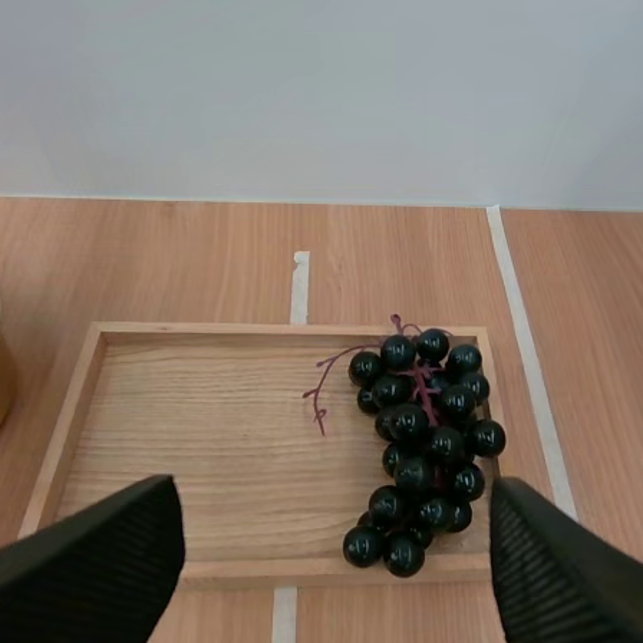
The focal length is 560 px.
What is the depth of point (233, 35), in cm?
35.5
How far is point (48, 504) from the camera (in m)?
0.290
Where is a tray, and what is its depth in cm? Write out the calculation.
Position in the image: (193, 402)
Edge pixels: (254, 326), (254, 584)
Apparent size = 584 - 326 = 258 px
Actual size ≈ 15.7 cm
Distance from the camera = focal length × actual size / apparent size = 560 × 15.7 / 258 = 34.1 cm
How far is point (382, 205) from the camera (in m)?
0.476
